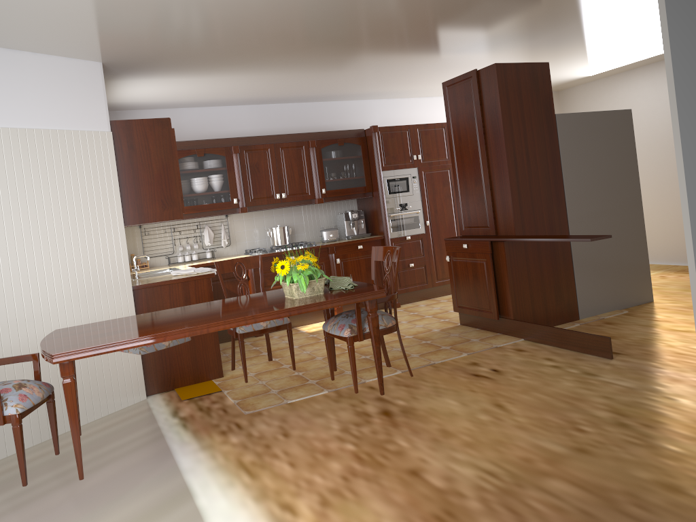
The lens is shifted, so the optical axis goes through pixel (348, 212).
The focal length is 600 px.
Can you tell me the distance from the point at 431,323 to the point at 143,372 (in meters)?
2.61

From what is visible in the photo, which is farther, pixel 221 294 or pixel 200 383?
pixel 221 294

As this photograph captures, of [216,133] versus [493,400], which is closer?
[493,400]

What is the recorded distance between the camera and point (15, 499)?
9.56 feet

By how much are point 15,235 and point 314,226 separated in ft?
12.1

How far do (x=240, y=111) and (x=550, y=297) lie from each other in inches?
150

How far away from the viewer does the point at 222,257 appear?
6400mm

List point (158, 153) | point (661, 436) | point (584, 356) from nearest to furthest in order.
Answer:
1. point (661, 436)
2. point (584, 356)
3. point (158, 153)

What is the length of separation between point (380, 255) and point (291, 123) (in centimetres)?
363

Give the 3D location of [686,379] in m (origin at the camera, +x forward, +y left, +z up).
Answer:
(3.41, -1.92, -0.95)

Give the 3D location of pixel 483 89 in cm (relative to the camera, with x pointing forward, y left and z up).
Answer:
(497, -112, 102)

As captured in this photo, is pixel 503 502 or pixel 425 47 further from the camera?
pixel 425 47

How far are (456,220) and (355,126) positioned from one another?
1.65 meters

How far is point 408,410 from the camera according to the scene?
136 inches

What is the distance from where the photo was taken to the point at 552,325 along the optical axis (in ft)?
16.3

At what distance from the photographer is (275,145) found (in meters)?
6.34

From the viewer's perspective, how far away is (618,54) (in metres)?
6.44

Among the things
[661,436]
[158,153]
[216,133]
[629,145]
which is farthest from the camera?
[216,133]

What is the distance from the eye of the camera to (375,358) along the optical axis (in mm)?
3146

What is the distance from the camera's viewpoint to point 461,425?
3.15 m

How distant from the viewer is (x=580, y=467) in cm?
254

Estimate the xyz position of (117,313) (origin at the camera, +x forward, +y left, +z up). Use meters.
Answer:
(4.22, 1.62, -0.71)

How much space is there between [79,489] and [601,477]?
2415 millimetres
